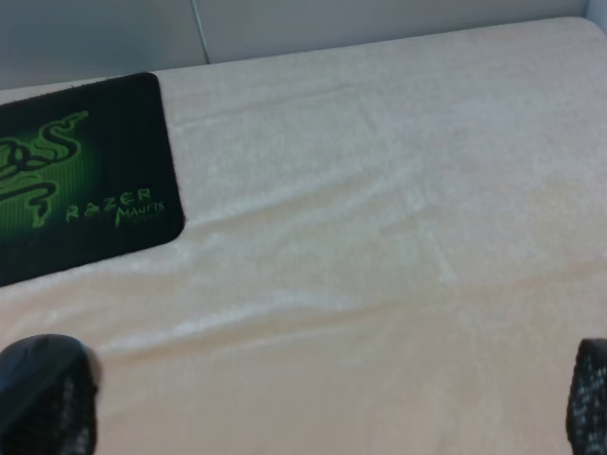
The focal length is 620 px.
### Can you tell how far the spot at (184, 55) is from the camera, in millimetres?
Looks like 660 millimetres.

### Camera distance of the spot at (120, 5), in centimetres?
Its depth is about 61.3 centimetres.

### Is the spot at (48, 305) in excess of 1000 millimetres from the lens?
No.

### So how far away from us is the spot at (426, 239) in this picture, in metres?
Somewhere near 0.475 metres.

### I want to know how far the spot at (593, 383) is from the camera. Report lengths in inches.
About 4.4 inches from the camera.

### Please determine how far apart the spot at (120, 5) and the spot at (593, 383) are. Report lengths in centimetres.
Just about 60.1 centimetres.

